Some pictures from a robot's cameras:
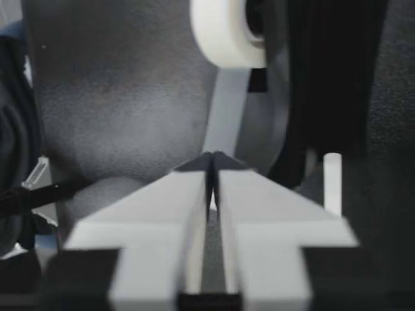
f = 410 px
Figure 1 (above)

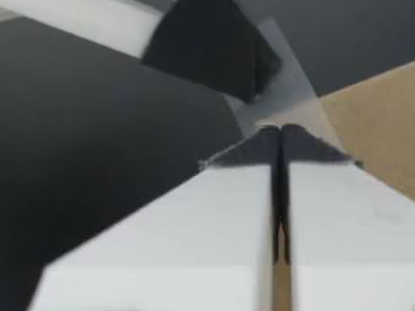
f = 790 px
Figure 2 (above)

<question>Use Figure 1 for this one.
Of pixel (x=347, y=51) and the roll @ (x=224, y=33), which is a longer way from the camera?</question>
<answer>pixel (x=347, y=51)</answer>
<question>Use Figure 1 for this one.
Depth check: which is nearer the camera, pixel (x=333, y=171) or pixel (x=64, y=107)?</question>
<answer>pixel (x=333, y=171)</answer>
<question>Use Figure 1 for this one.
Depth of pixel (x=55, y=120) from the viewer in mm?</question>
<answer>392</answer>
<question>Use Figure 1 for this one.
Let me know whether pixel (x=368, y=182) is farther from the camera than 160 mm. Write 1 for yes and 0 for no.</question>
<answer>1</answer>
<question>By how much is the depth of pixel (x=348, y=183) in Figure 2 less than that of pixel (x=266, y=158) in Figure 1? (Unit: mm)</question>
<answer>93</answer>
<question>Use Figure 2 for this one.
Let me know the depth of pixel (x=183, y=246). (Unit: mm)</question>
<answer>75</answer>
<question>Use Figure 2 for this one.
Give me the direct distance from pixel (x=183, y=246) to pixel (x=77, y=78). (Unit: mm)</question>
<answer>256</answer>
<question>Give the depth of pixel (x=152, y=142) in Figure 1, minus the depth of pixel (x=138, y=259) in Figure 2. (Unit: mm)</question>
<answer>236</answer>
